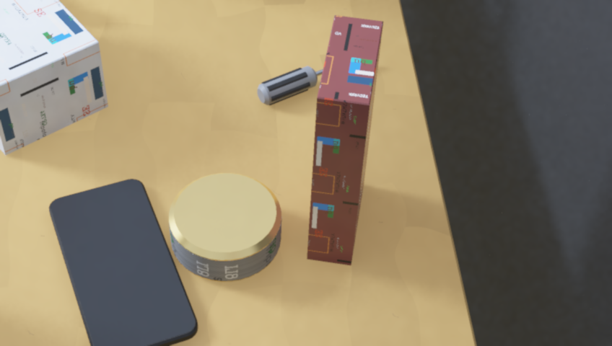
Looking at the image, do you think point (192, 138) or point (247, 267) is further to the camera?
point (192, 138)

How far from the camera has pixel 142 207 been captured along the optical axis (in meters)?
0.810

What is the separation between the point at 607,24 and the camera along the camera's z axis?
763 millimetres

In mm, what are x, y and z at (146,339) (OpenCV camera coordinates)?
(-113, 118, 730)

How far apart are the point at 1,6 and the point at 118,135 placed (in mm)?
145

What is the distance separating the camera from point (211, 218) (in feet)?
2.528

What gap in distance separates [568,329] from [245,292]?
29.1cm

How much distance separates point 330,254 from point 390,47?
259 mm

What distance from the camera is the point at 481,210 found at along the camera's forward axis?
115.3cm

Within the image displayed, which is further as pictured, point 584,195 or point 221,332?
point 584,195

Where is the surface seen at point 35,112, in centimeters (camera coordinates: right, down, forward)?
(-22.1, -4.9, 84.2)

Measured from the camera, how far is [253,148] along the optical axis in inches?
34.16

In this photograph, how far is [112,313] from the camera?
0.744 m

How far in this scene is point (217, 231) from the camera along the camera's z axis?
0.763m

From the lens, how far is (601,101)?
2.560 feet

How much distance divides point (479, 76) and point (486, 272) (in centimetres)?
21.7

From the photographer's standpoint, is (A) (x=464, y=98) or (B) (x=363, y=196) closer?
(B) (x=363, y=196)
